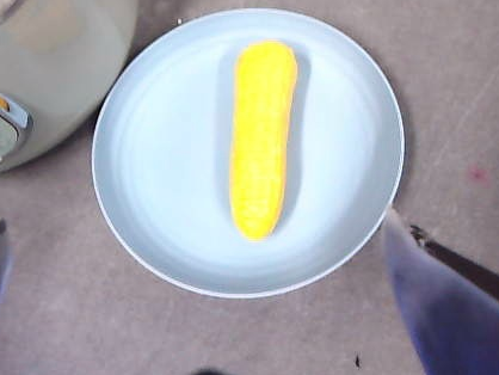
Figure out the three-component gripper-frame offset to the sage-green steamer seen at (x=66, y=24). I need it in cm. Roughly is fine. The move is 8 centimetres left, 2 centimetres up and 20 centimetres forward.
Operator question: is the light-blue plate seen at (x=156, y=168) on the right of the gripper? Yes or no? no
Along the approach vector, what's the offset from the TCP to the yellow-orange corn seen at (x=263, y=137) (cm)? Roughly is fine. Looks like 19 centimetres.
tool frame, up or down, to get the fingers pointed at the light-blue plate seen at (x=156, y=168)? In gripper coordinates, pointing straight at the light-blue plate seen at (x=156, y=168) requires the gripper to move down.
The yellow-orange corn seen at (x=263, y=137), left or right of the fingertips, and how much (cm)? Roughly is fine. 4 centimetres right.
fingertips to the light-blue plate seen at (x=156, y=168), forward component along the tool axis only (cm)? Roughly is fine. The light-blue plate seen at (x=156, y=168) is 22 centimetres ahead.
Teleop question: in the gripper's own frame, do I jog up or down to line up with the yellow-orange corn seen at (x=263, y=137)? In the gripper's own frame, the vertical direction toward the yellow-orange corn seen at (x=263, y=137) is down.
